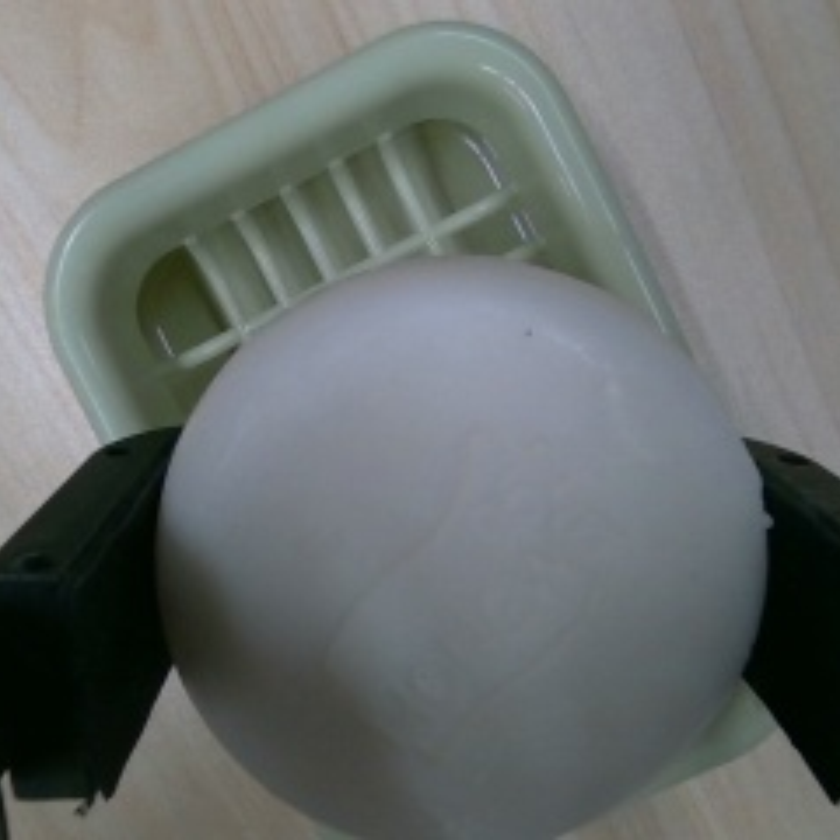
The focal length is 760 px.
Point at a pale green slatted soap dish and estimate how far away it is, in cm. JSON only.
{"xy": [414, 155], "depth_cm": 12.6}
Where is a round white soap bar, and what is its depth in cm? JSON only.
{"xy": [463, 537], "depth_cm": 7.1}
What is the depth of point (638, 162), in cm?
14.0
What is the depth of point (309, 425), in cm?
7.2
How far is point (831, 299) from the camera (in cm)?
14.2
